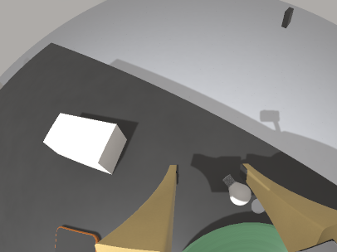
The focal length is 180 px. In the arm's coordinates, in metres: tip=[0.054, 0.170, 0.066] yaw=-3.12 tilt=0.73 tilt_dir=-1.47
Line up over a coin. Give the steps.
Coin: at (256, 206)
Where the gripper would land if lowered vertically: (207, 182)
Offset right in the image ≈ 0.058 m
Offset up in the image ≈ -0.035 m
Image right, in the arm's axes = (cos(yaw), sin(yaw)) = (cos(-3.12), sin(-3.12)) = (-1.000, -0.022)
Image up, in the arm's axes = (-sin(yaw), cos(yaw)) = (0.022, -1.000)
Move = offset right × image right + offset up × image up = 0.058 × (-1.000, -0.022) + (-0.035) × (0.022, -1.000) = (-0.059, 0.034) m
Target = tip + move = (0.054, 0.170) + (-0.059, 0.034) = (-0.005, 0.204) m
Distance to move = √((-0.059)² + 0.034²) = 0.068 m
Lined up already (within 0.02 m)? 0.068 ≥ 0.02, so no
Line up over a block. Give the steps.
Block: at (86, 141)
Where the gripper would land if lowered vertically: (207, 182)
Offset right in the image ≈ -0.152 m
Offset up in the image ≈ 0.040 m
Image right, in the arm's axes = (cos(yaw), sin(yaw)) = (cos(-3.12), sin(-3.12)) = (-1.000, -0.022)
Image up, in the arm's axes = (-sin(yaw), cos(yaw)) = (0.022, -1.000)
Move = offset right × image right + offset up × image up = -0.152 × (-1.000, -0.022) + 0.040 × (0.022, -1.000) = (0.153, -0.037) m
Target = tip + move = (0.054, 0.170) + (0.153, -0.037) = (0.207, 0.133) m
Distance to move = √(0.153² + (-0.037)²) = 0.157 m
Lined up already (within 0.02 m)? 0.157 ≥ 0.02, so no
